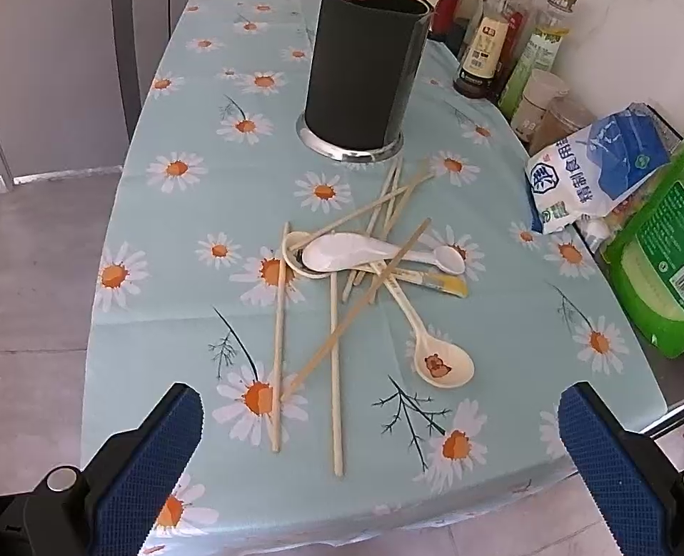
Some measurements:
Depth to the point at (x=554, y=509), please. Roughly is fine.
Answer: 106 cm
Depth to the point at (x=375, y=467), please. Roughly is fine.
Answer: 26 cm
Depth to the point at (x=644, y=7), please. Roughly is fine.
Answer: 34 cm
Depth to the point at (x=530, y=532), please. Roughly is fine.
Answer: 102 cm
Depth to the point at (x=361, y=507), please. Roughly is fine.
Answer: 25 cm
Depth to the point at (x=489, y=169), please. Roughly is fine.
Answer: 47 cm
